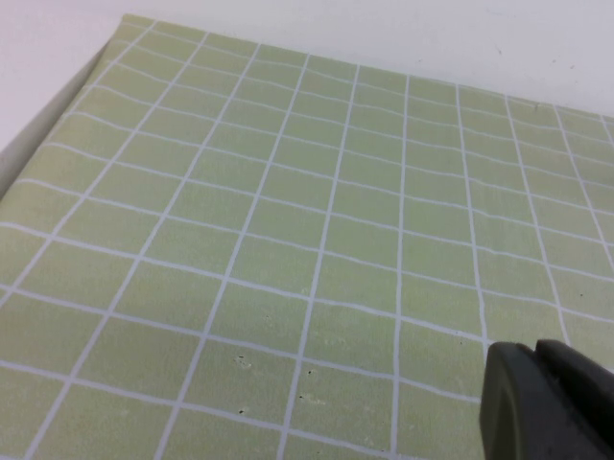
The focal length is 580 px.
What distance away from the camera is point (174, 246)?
338mm

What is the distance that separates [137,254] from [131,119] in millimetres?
145

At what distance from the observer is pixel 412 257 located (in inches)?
14.51

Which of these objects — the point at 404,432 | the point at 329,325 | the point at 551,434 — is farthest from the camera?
the point at 329,325

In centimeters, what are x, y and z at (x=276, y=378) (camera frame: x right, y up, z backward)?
(-1.3, -6.8, -28.2)

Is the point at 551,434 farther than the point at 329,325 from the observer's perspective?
No

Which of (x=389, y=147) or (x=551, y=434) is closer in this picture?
(x=551, y=434)

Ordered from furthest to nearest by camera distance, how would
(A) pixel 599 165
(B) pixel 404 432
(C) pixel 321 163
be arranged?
(A) pixel 599 165 → (C) pixel 321 163 → (B) pixel 404 432

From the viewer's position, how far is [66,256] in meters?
0.319

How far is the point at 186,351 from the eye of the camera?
285 millimetres

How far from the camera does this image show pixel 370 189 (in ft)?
1.374

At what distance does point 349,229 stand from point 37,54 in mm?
298

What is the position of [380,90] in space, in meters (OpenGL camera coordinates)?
(0.072, 0.138, -0.545)

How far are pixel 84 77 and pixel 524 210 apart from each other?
0.357 metres

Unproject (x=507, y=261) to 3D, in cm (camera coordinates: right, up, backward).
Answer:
(13.4, -1.5, -38.2)

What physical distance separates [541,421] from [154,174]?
340mm

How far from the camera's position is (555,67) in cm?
57.0

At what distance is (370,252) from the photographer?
36.5cm

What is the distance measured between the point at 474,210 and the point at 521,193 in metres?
0.056

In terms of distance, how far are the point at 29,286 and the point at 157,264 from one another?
6.5 centimetres

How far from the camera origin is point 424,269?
0.361 metres

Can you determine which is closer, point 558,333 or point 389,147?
point 558,333

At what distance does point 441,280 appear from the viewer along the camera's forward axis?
0.356 metres
